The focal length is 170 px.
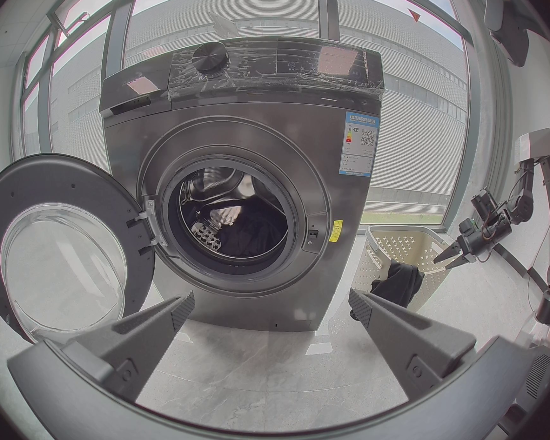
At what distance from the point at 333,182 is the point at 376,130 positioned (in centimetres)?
12.4

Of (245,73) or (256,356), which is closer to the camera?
(245,73)

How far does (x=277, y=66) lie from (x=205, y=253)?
479 mm

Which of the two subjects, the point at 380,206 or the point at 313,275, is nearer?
the point at 313,275

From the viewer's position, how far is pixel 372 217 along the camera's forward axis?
123.2 centimetres

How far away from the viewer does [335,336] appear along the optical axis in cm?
55.2

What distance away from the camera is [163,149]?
268 mm

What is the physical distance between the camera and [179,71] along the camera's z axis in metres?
0.190

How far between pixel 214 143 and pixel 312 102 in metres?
0.183

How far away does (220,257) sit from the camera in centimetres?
47.5

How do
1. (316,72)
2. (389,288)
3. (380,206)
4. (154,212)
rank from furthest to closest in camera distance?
(380,206) > (389,288) > (154,212) > (316,72)

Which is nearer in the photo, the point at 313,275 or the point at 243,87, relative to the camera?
the point at 243,87

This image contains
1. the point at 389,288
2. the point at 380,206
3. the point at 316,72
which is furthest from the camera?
the point at 380,206

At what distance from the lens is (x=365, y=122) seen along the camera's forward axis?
9.23 inches

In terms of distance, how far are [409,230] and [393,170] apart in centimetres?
64.2

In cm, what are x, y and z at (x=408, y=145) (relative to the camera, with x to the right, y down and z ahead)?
(99.5, -53.5, 94.6)

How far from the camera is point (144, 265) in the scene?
0.329m

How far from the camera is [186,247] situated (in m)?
0.412

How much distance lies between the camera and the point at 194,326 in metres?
0.556

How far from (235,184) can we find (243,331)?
0.564 meters

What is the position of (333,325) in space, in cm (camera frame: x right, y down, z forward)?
(24.4, 43.5, 59.8)

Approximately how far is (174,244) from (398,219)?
5.226 feet

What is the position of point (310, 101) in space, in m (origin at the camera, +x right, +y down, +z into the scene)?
(0.059, -0.189, 0.224)
